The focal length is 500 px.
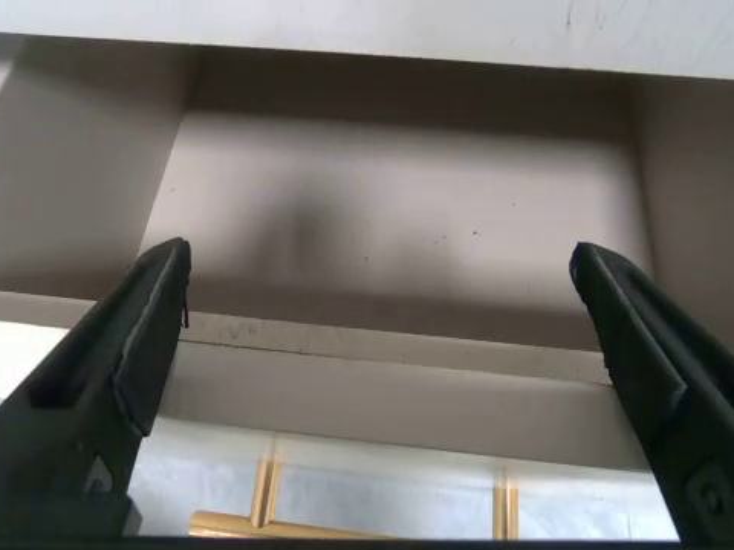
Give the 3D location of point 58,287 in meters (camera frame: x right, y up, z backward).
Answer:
(-0.147, -0.006, -0.232)

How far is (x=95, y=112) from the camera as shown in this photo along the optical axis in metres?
0.250

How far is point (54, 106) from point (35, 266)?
7.3 centimetres

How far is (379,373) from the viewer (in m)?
0.124

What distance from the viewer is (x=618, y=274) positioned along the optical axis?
0.376ft

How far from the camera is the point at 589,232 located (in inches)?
12.97

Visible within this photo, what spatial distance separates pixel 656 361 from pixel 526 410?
0.034 metres

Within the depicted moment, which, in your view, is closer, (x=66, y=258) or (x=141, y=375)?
(x=141, y=375)

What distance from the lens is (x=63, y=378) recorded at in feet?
0.277

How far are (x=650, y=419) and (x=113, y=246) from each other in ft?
0.891

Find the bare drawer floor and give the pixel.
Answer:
[395,199]

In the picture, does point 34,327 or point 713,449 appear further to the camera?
point 34,327

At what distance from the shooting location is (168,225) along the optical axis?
330 mm

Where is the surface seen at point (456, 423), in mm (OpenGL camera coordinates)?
(21, -35, -119)

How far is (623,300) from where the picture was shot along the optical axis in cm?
10.9

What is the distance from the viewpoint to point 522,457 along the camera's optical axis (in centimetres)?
11.6

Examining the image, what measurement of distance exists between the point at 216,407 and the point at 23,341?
5.6 centimetres

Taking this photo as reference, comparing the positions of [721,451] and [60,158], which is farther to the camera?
[60,158]
